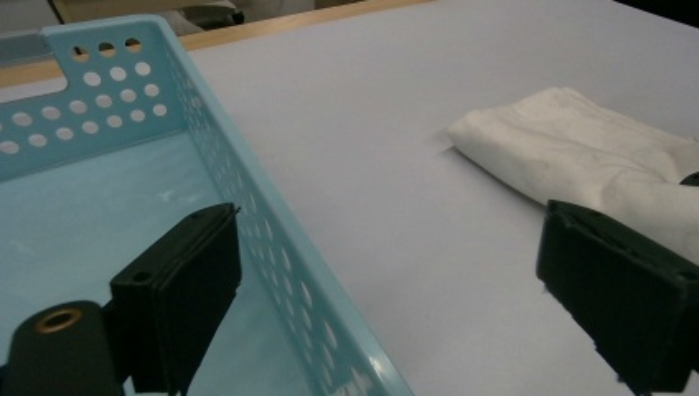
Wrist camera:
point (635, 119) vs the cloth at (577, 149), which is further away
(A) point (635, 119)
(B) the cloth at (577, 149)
(A) point (635, 119)
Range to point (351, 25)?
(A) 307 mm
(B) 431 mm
(B) 431 mm
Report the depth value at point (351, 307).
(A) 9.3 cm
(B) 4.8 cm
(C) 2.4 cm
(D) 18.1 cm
(A) 9.3 cm
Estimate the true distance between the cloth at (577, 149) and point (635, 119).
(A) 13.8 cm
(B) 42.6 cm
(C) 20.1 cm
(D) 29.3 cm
(A) 13.8 cm
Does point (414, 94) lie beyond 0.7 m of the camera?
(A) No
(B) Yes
(A) No
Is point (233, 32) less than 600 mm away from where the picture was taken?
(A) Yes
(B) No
(A) Yes
